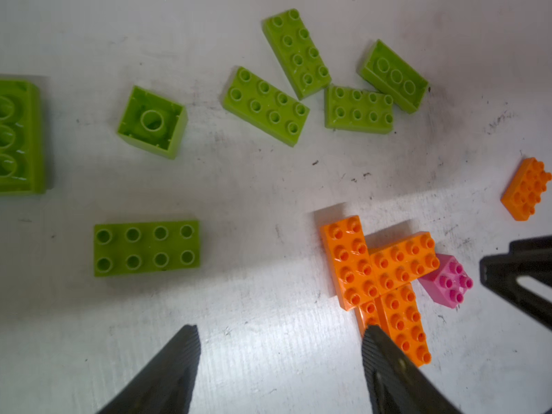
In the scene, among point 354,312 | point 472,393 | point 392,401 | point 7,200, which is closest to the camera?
point 392,401

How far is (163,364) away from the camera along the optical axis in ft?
0.238

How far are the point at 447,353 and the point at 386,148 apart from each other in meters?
0.191

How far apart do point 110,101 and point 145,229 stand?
8.7cm

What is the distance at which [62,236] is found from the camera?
0.150 metres

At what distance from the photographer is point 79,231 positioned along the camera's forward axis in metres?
0.152

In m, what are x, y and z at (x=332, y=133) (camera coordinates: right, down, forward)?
(0.050, -0.060, 0.200)

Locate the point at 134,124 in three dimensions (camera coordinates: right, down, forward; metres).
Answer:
(-0.090, -0.049, 0.149)

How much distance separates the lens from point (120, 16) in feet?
0.546

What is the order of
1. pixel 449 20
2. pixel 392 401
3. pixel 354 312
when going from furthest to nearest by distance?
pixel 449 20
pixel 354 312
pixel 392 401

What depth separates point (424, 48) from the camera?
0.231 meters

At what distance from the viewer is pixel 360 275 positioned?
0.177 meters

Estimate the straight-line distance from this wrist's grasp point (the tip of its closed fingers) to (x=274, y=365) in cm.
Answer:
10.3

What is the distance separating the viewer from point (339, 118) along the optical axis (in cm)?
18.8

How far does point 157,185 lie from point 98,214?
0.040m

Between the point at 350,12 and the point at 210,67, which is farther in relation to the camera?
the point at 350,12

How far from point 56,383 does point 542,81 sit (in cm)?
53.6

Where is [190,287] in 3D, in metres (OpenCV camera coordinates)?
(-0.061, 0.054, 0.166)

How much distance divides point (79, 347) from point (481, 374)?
343mm

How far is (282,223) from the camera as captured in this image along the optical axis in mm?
185

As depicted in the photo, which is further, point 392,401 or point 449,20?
point 449,20

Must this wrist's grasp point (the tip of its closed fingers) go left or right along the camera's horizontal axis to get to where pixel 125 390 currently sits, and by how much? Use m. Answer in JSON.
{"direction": "left", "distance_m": 0.043}

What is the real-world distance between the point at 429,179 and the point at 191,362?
0.788ft

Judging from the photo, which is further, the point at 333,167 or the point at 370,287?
the point at 333,167

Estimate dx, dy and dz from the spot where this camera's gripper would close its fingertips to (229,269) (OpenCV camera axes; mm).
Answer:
(-37, -7, 78)

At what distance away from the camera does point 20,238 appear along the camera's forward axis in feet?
0.476

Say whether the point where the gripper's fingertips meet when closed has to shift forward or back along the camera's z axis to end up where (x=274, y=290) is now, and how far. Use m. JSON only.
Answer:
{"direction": "forward", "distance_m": 0.085}
